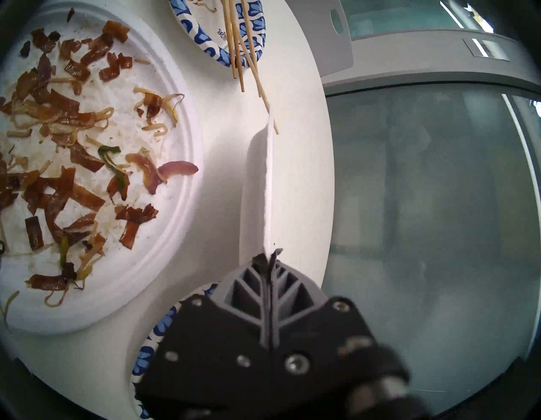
Q1. What depth would a depth sensor at the camera report for the surface at [403, 274]? No need to be exact. Write numbers in words.
A1. Six hundred fifty-eight millimetres.

Q2. What depth would a depth sensor at the camera report for the surface at [124, 219]? No need to be exact. Write numbers in words.
A2. One hundred sixty-eight millimetres.

Q3. What depth would a depth sensor at the camera report for the surface at [328, 91]? No need to be exact. Write numbers in words.
A3. One thousand one hundred sixty-nine millimetres.

